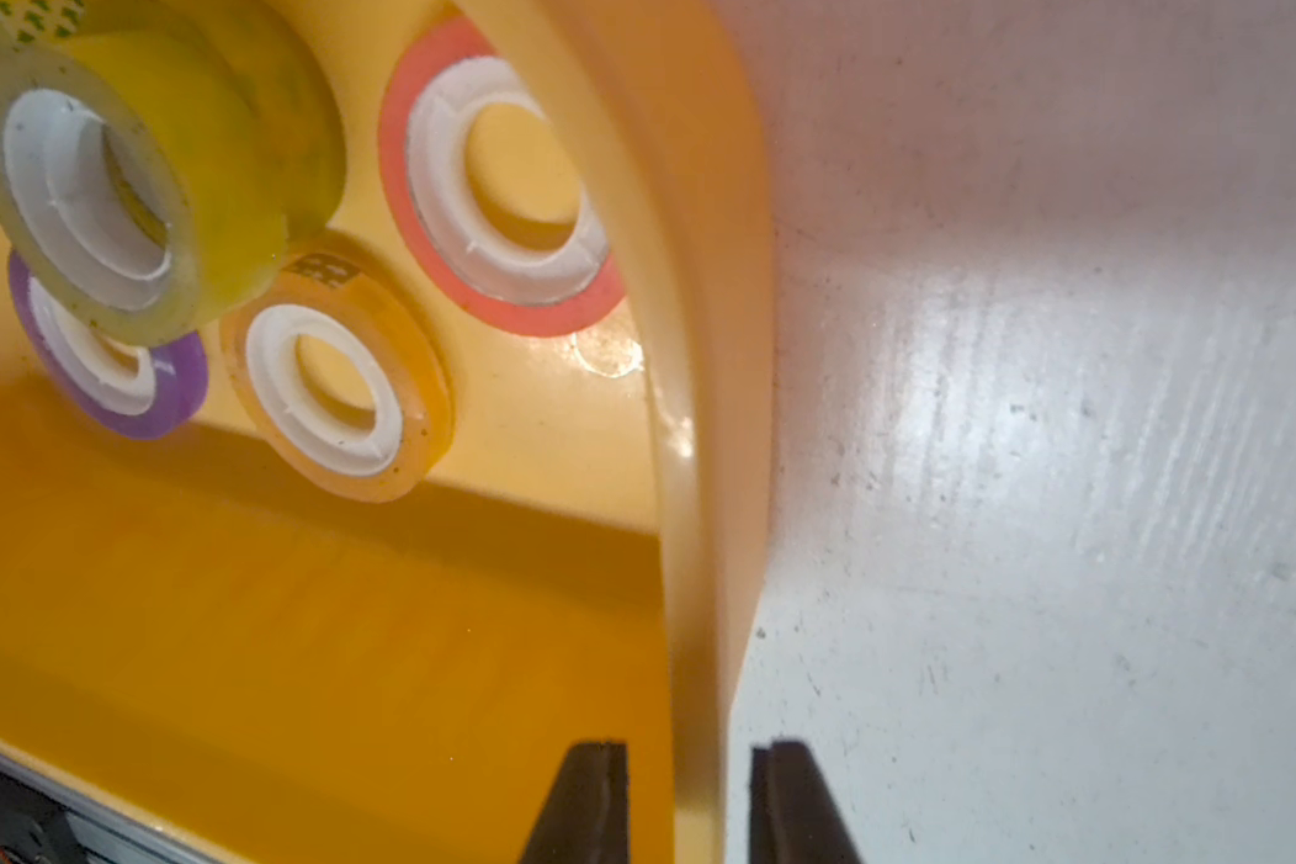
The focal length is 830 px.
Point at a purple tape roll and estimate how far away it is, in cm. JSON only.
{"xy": [141, 391], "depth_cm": 21.0}
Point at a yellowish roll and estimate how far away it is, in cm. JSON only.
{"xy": [329, 303], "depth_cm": 17.0}
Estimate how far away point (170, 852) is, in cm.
35.5
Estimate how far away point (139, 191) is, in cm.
15.5
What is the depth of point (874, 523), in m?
0.154
